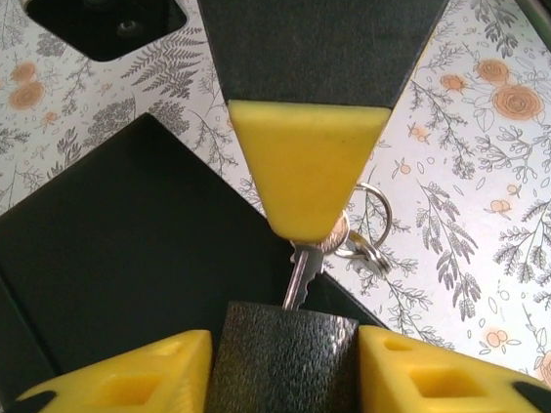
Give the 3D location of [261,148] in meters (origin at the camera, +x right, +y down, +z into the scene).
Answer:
(-0.003, -0.013, 0.084)

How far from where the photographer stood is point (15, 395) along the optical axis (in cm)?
10.1

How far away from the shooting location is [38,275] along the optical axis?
0.379 feet

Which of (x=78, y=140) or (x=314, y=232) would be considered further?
(x=78, y=140)

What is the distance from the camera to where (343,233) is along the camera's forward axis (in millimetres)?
100

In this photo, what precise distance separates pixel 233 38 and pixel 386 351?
71 millimetres

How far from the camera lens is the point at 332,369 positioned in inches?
3.31

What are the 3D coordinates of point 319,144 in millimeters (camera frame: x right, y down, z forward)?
(9, -13, 81)

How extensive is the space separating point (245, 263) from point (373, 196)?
0.216m

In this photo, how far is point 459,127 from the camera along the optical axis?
32.6 cm

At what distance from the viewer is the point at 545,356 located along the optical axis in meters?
0.240

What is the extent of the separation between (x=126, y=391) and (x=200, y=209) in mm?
59

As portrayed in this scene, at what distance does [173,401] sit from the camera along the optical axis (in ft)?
0.213

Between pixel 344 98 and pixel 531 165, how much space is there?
29.4 centimetres

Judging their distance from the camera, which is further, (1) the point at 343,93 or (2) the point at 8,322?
(2) the point at 8,322

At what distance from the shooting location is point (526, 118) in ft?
1.055

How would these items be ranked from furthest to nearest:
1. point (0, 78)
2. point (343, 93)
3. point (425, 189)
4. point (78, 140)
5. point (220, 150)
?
point (0, 78) > point (78, 140) > point (220, 150) > point (425, 189) > point (343, 93)
